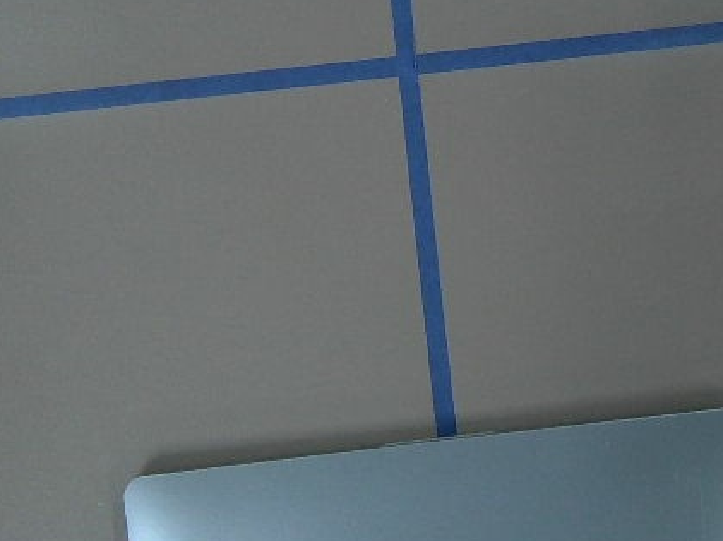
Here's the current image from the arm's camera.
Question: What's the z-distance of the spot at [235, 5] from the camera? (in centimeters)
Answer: 38.5 centimetres

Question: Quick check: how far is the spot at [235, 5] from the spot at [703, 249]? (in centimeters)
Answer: 25.6 centimetres

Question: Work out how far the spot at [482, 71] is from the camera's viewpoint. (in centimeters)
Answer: 38.1 centimetres

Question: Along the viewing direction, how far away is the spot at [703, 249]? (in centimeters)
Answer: 38.0 centimetres

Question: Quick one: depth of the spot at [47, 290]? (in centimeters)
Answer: 39.5 centimetres

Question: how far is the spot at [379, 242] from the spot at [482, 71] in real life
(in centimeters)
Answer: 9.7 centimetres

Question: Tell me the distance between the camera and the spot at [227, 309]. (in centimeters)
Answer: 39.1 centimetres

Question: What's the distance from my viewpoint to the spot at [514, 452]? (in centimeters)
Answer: 37.9 centimetres

